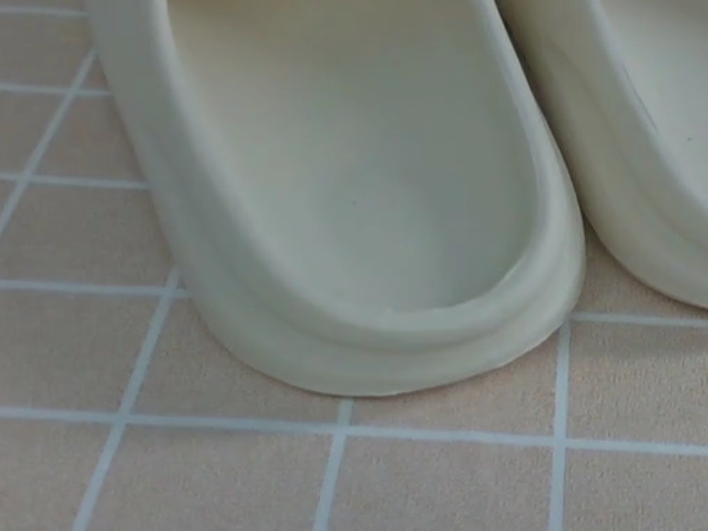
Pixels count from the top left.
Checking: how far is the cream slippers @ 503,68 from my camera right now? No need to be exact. Looks like 0.31 metres.
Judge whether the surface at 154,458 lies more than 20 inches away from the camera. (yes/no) No.
